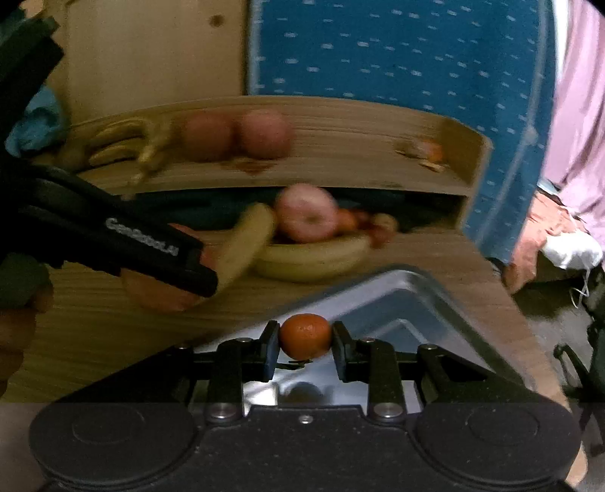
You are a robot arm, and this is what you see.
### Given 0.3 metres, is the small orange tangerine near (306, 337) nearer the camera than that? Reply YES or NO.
YES

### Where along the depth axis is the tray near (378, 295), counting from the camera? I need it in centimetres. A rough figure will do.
Maybe 26 centimetres.

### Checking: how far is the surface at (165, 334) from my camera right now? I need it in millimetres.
Approximately 215 millimetres.

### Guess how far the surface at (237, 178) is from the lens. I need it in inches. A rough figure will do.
Depth: 11 inches.

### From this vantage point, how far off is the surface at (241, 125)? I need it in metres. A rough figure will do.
Around 0.30 metres.

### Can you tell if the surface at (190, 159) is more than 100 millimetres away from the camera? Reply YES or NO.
YES

